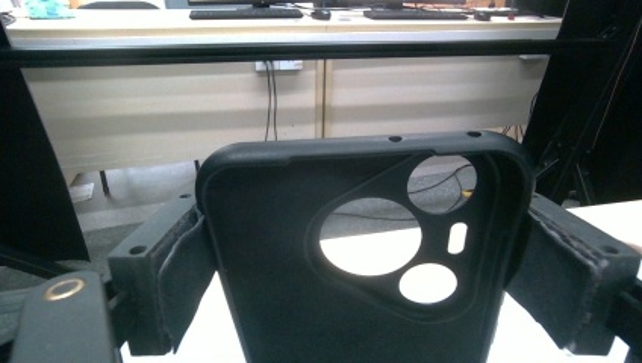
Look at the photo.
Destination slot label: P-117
Quick one: depth of the surface at (239,108), in cm? Answer in JSON.
Answer:
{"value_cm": 126}
From this vantage point, how far off is the surface at (6,111), in cm? Answer in JSON.
Answer:
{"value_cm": 80}
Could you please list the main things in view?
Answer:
Black phone case, gripper jaws, desks, keyboards, cables
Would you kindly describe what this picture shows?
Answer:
A black phone case with several camera cutouts stands between two dark gripper jaws, with desks, keyboards and cables in the background.
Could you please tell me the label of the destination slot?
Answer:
P-117
Say how much deeper the surface at (613,127) sits than the phone case at (303,265). I need it in cm. Answer in JSON.
Answer:
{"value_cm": 110}
how far away is the surface at (85,135) from the camera in this shot
I need it in cm. Answer in JSON.
Answer:
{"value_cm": 116}
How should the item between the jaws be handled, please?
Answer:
Grip its side edges gently, without squeezing hard
